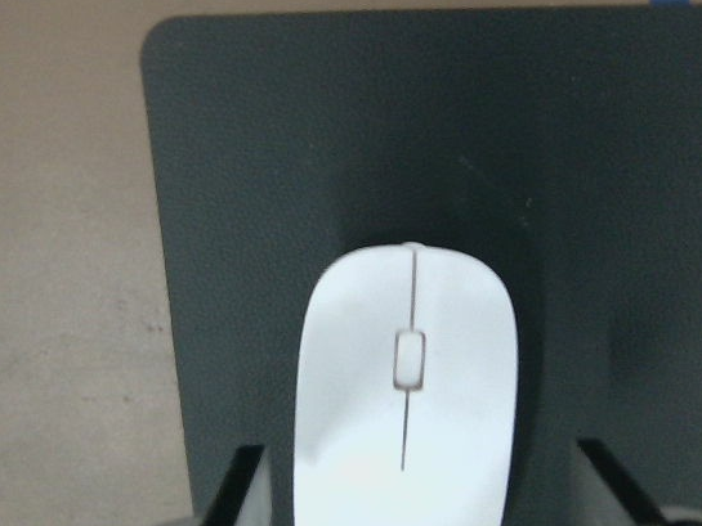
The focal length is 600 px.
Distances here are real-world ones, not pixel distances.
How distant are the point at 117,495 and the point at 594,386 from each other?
5.99 inches

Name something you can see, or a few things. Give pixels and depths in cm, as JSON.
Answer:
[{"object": "black mat", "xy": [280, 198], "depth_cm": 16.6}, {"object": "white mouse", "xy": [406, 404], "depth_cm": 15.8}]

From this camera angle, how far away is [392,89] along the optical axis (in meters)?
0.156

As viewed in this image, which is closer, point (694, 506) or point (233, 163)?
point (233, 163)

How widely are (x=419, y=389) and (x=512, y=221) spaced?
0.052 metres

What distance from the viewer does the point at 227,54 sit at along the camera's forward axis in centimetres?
15.5

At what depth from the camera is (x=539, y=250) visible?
0.166 meters

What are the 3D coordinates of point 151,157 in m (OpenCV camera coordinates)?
(-0.054, -0.029, 0.164)

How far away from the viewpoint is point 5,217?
0.171m

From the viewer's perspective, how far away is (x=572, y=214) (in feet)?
0.533

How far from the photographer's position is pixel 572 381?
0.176m

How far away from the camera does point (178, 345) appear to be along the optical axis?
0.588 ft

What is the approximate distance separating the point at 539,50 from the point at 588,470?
103 millimetres

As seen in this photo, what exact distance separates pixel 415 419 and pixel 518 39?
0.336 ft

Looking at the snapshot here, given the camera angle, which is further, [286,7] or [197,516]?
[197,516]

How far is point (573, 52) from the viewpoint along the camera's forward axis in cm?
15.1

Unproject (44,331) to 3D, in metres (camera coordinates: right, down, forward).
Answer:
(-0.090, 0.020, 0.180)

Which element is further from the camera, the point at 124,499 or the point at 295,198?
the point at 124,499
